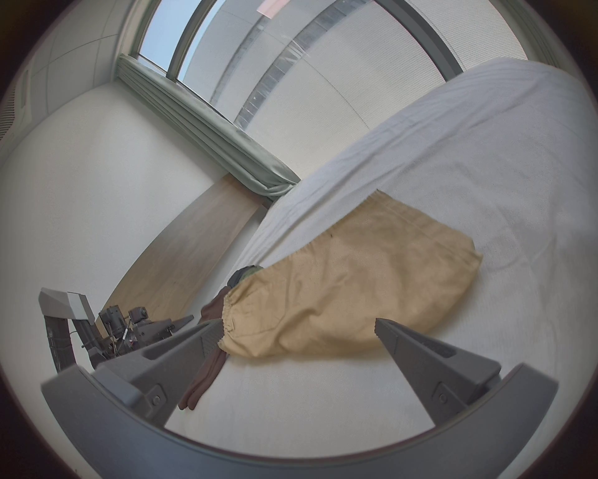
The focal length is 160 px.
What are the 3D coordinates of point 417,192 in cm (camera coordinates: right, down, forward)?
(20.2, -8.0, 23.0)

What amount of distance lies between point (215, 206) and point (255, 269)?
0.79 meters

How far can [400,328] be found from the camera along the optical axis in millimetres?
71

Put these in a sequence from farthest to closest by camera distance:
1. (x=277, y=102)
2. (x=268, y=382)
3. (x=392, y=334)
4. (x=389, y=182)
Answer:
1. (x=277, y=102)
2. (x=389, y=182)
3. (x=268, y=382)
4. (x=392, y=334)

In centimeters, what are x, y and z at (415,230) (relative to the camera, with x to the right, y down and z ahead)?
(14.8, -1.2, 17.8)

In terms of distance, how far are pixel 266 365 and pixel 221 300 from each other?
1.040 ft

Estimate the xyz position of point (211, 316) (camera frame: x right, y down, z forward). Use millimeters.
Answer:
(-281, 248, 452)

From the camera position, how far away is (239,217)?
115.1cm

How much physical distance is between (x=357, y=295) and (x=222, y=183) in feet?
4.26

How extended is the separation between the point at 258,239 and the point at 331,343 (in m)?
0.79

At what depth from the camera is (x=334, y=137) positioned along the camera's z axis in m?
1.01

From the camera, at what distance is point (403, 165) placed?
0.31m

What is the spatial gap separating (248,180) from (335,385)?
130.7cm

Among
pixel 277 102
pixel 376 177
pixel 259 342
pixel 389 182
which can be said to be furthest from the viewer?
pixel 277 102

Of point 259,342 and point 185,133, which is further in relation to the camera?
point 185,133

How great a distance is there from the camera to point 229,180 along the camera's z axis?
1.21 metres

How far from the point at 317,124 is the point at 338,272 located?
1.13 meters

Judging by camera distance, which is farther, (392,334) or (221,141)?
(221,141)

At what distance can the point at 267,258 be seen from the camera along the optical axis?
57.8cm

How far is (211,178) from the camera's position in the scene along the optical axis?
1164 millimetres

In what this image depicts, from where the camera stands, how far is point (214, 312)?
0.46 m

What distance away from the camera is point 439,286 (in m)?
0.11

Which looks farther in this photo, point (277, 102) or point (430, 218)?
point (277, 102)
